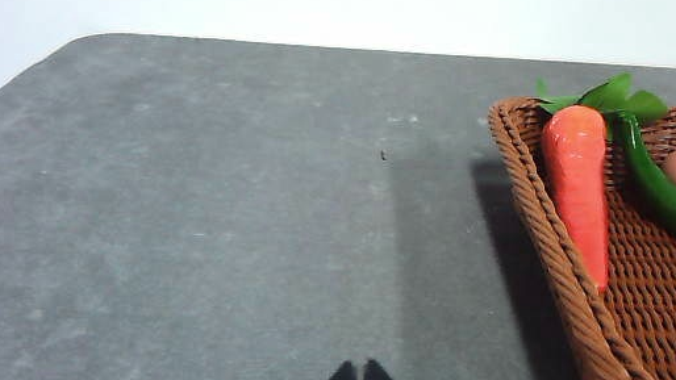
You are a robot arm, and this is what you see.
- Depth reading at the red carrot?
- roughly 14.5 inches
